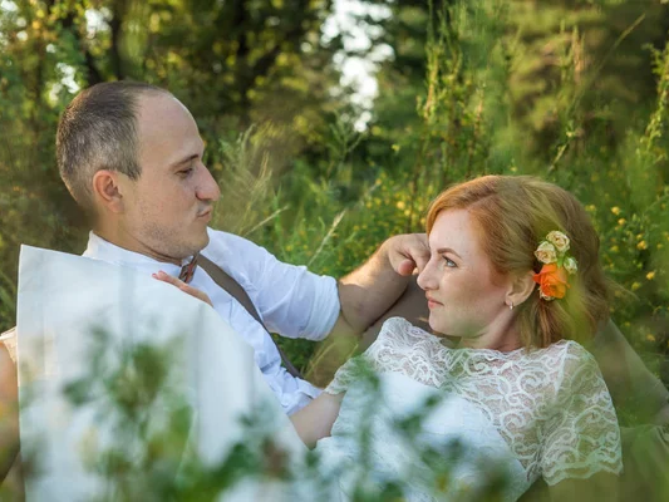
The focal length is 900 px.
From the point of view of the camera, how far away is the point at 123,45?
4843 millimetres

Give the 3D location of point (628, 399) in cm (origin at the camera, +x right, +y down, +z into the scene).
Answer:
(91, 46, 277)

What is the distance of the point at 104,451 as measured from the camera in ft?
3.31

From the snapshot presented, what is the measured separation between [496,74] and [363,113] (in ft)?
9.25

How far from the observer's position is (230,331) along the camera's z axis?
6.83 feet

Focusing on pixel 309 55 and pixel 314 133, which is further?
pixel 309 55

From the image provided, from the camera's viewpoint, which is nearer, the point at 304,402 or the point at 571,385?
the point at 571,385

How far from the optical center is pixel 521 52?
454 cm

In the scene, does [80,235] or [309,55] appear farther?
[309,55]

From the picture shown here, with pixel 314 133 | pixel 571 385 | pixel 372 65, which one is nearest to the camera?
pixel 571 385

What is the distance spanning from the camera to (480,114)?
13.6 feet

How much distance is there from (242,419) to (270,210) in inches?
159

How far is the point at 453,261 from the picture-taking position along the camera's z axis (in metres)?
2.46

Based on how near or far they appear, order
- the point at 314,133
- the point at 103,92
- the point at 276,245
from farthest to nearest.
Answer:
the point at 314,133 → the point at 276,245 → the point at 103,92

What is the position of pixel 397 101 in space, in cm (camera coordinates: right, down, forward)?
(54, -128, 771)

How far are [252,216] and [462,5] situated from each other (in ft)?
4.42

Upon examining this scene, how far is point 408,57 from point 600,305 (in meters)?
7.51

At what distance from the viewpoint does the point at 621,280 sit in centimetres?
381

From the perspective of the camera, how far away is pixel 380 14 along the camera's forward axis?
1007cm

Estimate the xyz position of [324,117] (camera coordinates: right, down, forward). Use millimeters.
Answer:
(-102, -1362, 9198)

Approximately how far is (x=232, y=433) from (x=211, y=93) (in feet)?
27.8

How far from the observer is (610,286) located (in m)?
2.74

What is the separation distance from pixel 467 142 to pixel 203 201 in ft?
5.63
